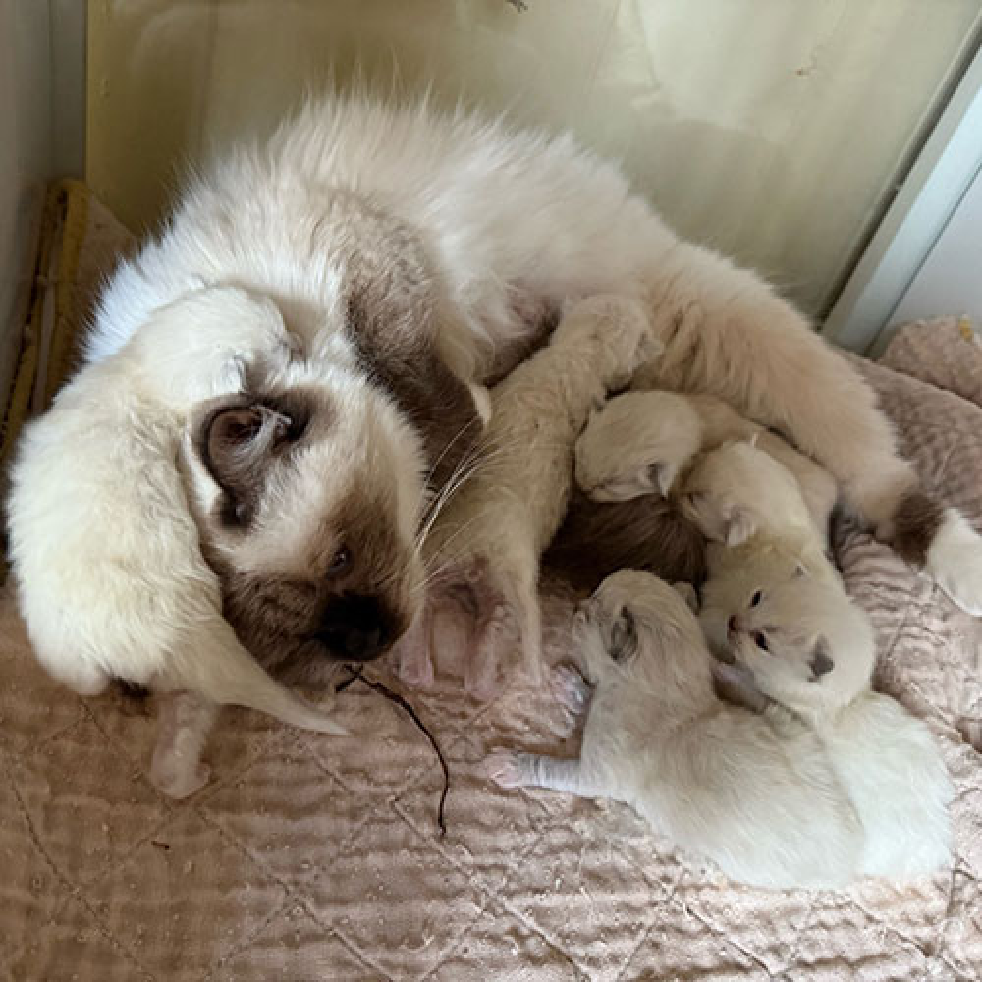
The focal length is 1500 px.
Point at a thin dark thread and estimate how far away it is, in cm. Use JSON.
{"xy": [417, 721], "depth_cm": 56.1}
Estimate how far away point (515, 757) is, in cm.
56.0
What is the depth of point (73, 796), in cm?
51.2
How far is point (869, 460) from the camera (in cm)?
65.7
